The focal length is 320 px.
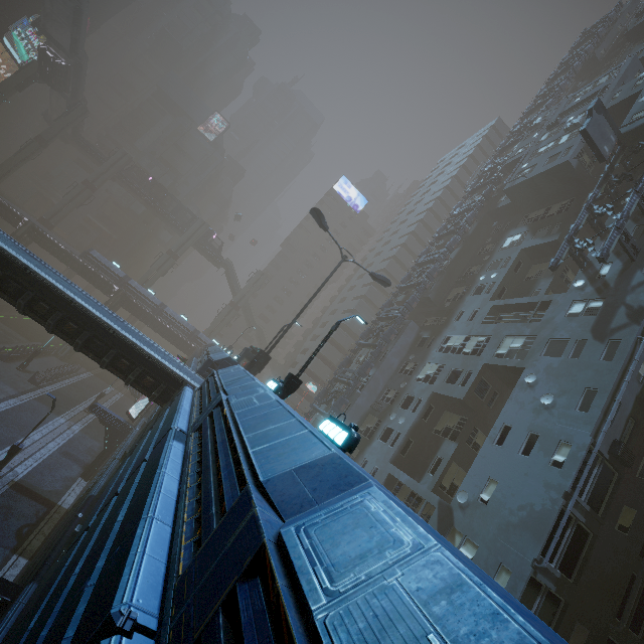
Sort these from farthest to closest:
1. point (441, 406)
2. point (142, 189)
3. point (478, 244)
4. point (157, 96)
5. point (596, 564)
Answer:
1. point (157, 96)
2. point (142, 189)
3. point (478, 244)
4. point (441, 406)
5. point (596, 564)

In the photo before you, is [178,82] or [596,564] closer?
[596,564]

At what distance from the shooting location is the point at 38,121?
2869 inches

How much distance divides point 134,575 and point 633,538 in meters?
22.1

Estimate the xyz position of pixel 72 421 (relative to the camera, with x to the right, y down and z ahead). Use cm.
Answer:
(-2442, 972, 3158)

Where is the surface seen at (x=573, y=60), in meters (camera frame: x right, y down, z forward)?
(34.21, -35.58, 43.88)

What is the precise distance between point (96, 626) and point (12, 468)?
1052 inches

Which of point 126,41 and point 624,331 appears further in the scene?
point 126,41

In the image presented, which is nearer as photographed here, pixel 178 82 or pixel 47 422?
pixel 47 422

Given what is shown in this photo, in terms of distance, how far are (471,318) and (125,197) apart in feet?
226

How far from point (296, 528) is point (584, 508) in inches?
682

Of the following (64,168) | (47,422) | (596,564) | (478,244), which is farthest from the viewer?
(64,168)

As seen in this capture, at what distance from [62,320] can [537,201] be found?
3692 cm

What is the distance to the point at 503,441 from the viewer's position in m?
17.2

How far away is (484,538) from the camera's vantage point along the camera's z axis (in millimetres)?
14602

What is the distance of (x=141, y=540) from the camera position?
3.85 m

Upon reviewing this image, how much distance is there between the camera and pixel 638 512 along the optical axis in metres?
15.9

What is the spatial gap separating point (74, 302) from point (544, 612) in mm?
23220

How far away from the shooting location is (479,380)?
21781mm

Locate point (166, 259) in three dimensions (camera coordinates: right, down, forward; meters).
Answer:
(-27.57, -11.15, 57.09)

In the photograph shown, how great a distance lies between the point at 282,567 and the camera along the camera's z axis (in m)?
2.38

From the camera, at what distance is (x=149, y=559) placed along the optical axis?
3623 millimetres

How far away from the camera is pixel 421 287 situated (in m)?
32.8
